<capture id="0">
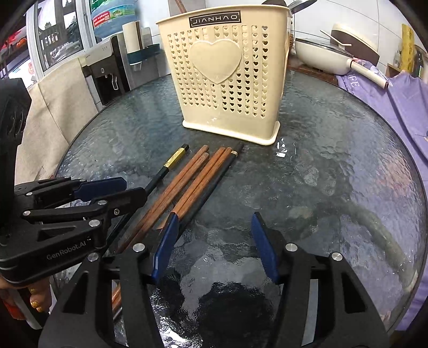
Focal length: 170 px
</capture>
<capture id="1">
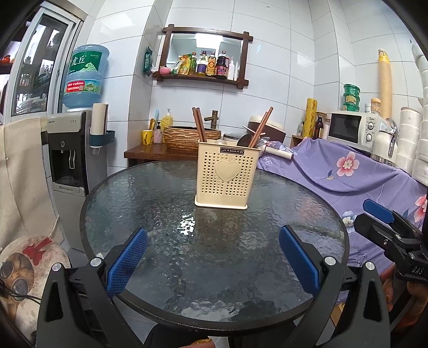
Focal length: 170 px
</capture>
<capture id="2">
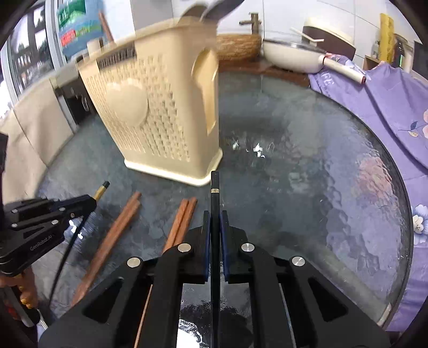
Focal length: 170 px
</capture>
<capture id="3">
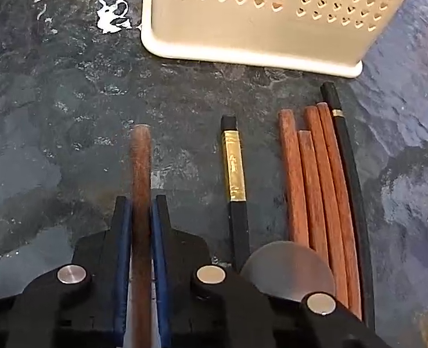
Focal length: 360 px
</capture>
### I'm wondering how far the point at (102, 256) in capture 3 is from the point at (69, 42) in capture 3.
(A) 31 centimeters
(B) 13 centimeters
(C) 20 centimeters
(B)

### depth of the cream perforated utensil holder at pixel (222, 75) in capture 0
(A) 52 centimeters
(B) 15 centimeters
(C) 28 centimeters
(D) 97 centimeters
(B)

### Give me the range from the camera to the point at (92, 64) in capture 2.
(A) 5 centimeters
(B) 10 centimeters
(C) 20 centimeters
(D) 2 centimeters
(B)

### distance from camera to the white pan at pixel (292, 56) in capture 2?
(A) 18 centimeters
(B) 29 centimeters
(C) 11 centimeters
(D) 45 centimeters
(D)

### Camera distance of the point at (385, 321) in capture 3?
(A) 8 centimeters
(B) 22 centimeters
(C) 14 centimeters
(C)

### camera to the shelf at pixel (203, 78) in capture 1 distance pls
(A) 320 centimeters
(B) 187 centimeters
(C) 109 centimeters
(C)

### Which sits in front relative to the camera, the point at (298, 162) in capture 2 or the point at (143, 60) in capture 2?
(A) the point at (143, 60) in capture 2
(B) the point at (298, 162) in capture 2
(A)

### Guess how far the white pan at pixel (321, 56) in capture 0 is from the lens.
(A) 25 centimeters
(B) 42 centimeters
(B)

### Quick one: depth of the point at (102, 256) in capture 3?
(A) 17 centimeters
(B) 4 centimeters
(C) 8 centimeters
(C)

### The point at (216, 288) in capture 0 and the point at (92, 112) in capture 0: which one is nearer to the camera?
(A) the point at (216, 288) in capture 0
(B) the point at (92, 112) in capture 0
(A)

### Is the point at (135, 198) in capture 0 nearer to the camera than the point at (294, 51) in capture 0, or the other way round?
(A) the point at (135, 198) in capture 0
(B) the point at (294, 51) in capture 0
(A)

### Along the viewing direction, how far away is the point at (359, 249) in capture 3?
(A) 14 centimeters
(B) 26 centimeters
(A)

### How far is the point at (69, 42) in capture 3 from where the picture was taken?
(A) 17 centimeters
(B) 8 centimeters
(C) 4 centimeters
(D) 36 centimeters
(A)

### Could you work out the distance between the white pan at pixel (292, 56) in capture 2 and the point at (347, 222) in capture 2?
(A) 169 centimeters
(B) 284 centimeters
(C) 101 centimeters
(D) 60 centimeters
(D)

